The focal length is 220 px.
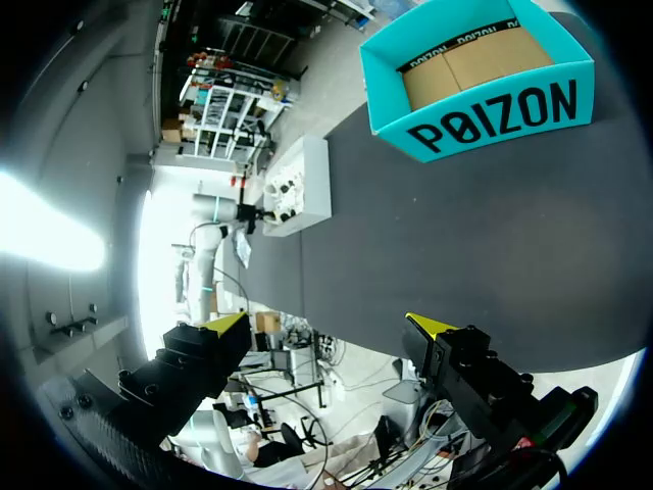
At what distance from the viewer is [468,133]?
0.266 metres

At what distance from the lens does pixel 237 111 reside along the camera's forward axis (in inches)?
146.40

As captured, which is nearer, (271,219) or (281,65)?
(271,219)

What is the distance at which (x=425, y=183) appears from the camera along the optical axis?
16.06 inches

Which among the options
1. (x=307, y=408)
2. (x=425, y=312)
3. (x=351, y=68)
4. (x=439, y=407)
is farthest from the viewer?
(x=307, y=408)

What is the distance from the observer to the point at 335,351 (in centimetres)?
184.3

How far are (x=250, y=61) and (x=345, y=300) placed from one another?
13.245 ft

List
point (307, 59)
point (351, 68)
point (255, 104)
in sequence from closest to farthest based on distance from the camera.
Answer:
1. point (351, 68)
2. point (307, 59)
3. point (255, 104)

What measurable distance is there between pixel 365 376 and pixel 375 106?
180.6 centimetres

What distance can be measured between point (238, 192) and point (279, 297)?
4.731 metres

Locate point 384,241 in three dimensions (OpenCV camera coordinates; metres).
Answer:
(0.132, 0.002, 0.502)

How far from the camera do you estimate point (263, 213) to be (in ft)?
2.717

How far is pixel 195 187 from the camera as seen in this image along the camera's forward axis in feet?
14.370

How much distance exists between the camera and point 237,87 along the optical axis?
2.549 meters

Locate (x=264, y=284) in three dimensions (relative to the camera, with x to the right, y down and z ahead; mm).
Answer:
(-368, 254, 1201)

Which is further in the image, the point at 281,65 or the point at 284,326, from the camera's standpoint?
the point at 281,65

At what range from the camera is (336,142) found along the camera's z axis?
676mm

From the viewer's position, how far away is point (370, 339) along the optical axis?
51.3 cm

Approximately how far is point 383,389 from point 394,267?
1.423 metres

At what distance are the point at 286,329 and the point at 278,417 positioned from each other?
247.5cm

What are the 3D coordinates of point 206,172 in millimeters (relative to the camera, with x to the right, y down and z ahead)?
(-2963, -1669, 4489)

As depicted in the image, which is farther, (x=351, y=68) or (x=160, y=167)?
(x=160, y=167)

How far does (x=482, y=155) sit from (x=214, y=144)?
5.045 meters
